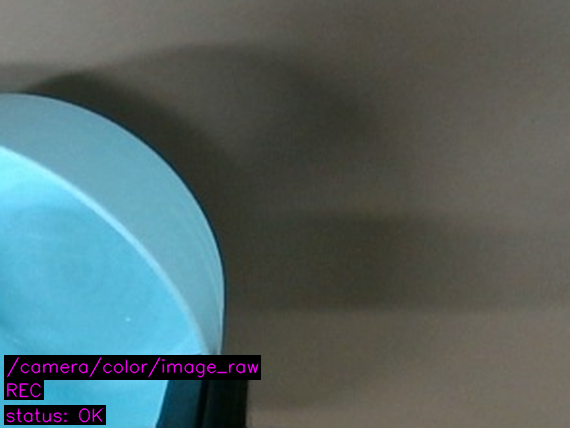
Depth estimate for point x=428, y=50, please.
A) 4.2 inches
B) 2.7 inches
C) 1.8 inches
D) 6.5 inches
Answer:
D
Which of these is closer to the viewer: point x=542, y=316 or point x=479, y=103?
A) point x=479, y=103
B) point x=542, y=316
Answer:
A
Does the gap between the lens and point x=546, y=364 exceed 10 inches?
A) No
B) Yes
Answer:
A
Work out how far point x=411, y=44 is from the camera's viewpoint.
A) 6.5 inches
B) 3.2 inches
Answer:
A
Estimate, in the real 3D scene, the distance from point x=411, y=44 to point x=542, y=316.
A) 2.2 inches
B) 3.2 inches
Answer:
B
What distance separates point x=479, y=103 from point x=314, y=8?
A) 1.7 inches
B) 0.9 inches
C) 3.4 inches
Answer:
A
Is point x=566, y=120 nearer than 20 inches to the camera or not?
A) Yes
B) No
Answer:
A
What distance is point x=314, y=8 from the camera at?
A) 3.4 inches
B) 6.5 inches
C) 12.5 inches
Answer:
B
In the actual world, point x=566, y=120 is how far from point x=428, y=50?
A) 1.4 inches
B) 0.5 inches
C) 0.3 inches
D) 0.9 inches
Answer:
A
